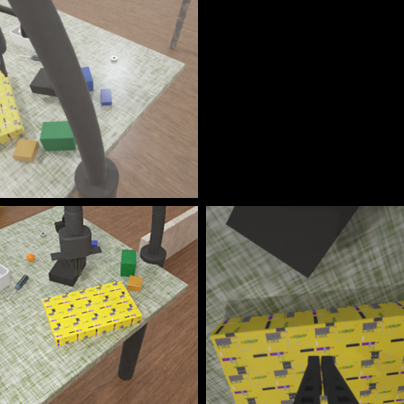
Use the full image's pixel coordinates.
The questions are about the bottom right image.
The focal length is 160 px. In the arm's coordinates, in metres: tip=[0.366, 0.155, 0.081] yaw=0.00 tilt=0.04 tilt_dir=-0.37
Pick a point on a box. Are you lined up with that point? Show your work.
Box: pixel (350, 334)
Where the gripper would land: (312, 304)
Offset right in the picture ≈ 0.040 m
Offset up in the picture ≈ -0.020 m
Picture right, in the arm's axes = (cos(yaw), sin(yaw)) = (cos(0.00), sin(0.00)) = (1.000, 0.000)
Picture up, in the arm's axes = (-sin(yaw), cos(yaw)) = (0.000, 1.000)
Move = offset right · picture right + offset up · picture up = 0.040 · (1.000, 0.000) + (-0.020) · (0.000, 1.000) = (0.040, -0.020) m
Target = tip + move = (0.366, 0.155) + (0.040, -0.020) = (0.406, 0.135) m
Length of the move = √(0.040² + (-0.020)²) = 0.045 m
Lined up (within 0.02 m)? 0.045 ≥ 0.02, so no
